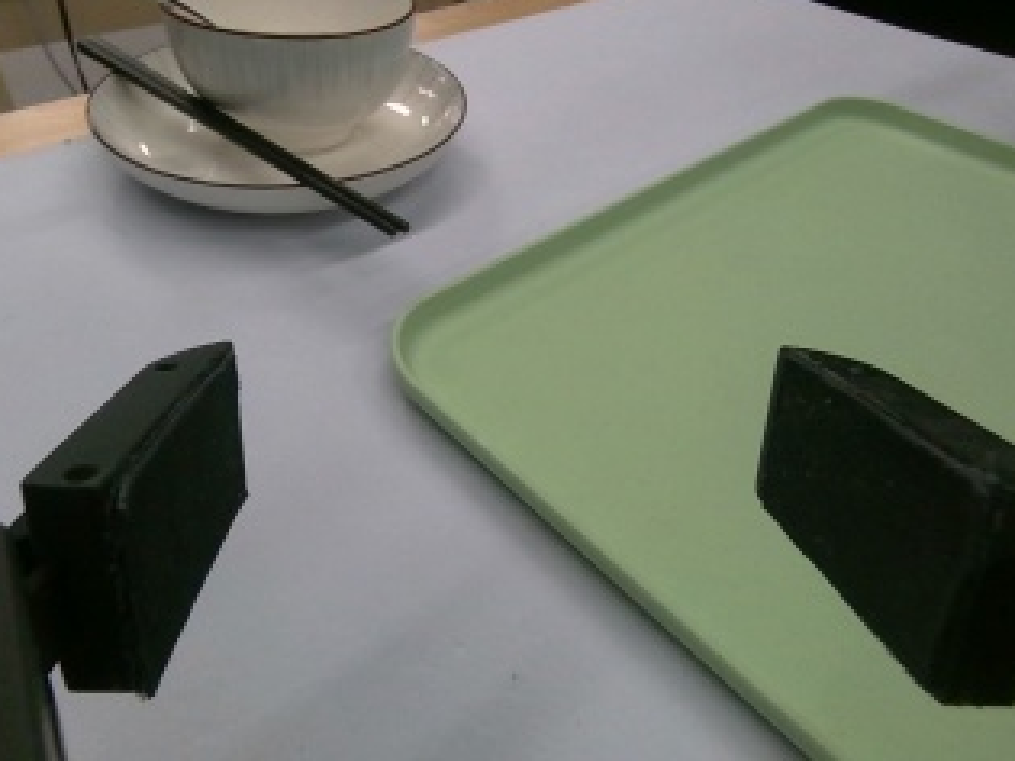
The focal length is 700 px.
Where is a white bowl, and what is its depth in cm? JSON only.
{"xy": [298, 59], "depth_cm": 29.1}
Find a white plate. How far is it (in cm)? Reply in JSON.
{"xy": [143, 137], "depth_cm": 34.4}
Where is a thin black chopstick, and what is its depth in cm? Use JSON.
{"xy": [101, 53], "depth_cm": 33.3}
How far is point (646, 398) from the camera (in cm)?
24.3
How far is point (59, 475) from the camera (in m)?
0.067
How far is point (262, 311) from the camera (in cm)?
27.2
